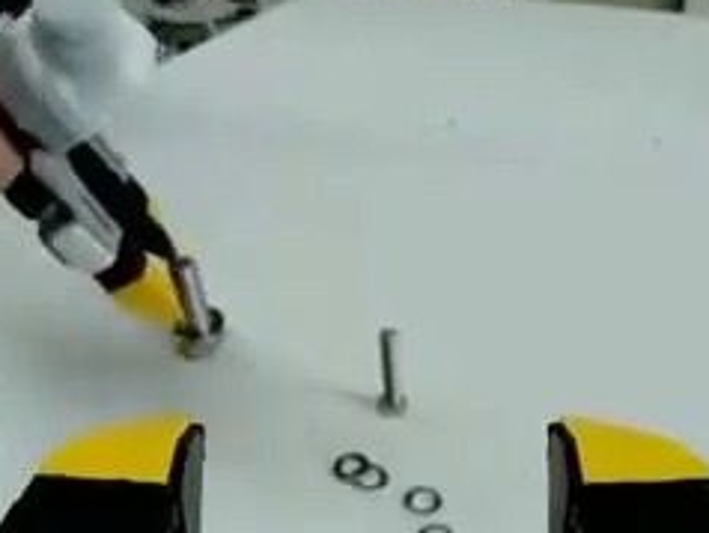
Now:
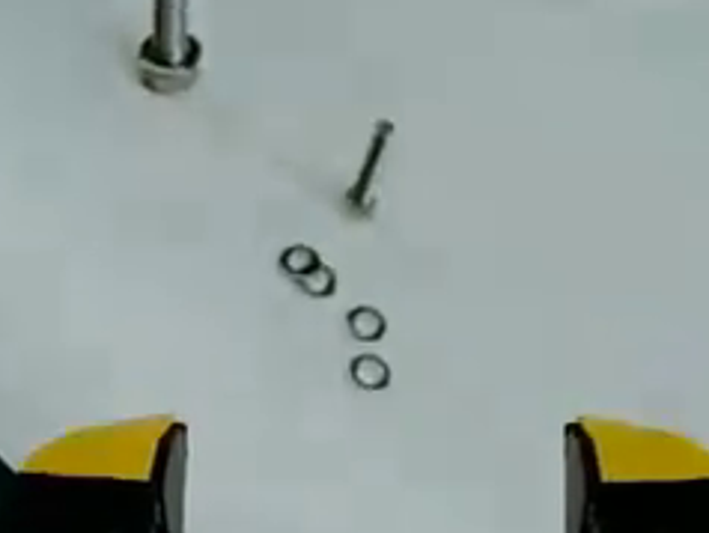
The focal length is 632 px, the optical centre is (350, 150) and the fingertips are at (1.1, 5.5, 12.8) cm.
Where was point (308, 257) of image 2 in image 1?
[357, 461]
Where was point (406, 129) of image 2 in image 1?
[419, 329]
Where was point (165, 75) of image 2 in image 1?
[197, 344]
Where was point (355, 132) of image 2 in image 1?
[374, 346]
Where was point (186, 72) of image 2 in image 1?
[214, 338]
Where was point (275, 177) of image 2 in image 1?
[313, 402]
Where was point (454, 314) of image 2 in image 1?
[501, 470]
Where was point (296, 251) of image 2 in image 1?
[346, 459]
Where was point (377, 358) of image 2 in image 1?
[439, 526]
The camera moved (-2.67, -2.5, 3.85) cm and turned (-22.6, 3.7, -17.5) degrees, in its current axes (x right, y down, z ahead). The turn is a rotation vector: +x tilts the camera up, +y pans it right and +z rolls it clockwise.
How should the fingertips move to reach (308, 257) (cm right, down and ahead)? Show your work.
In image 1: (357, 461)
Lens distortion: too large to triangulate
Depth by eye: about 29.9 cm
Right of the camera = (x - centre x) * depth / focal length = (308 - 350) * 29.9 / 632 = -2.0 cm
Down from the camera = (y - centre y) * depth / focal length = (257 - 150) * 29.9 / 632 = 5.1 cm
From the fingertips = (right, down, depth) - fingertips = (-2.0, 5.1, 29.9) - (1.1, 5.5, 12.8) = (-3.1, -0.4, 17.1) cm
Between the fingers? no
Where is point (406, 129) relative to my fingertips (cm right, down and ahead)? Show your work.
In image 1: (419, 329)
Lens distortion: small
Without the rotation = (419, 329) rotated by (22.6, -3.7, 17.5) degrees = (359, 84)
Parallax in x = 359 - 406 = -47 px
Pixels from centre = 359 - 350 = 9 px
Depth = (focal length * move right - pixels from centre * move ahead) / parallax = (632 * (-2.67) - 9 * 3.85) / (-47) = (-1687.44 - 34.65) / (-47) = -1722.09 / (-47) = 36.6 cm
Right of the camera = (x - centre x) * depth / focal length = (406 - 350) * 36.6 / 632 = 3.2 cm
Down from the camera = (y - centre y) * depth / focal length = (129 - 150) * 36.6 / 632 = -1.2 cm
From the fingertips = (right, down, depth) - fingertips = (3.2, -1.2, 36.6) - (1.1, 5.5, 12.8) = (2.1, -6.7, 23.8) cm
Between the fingers? no
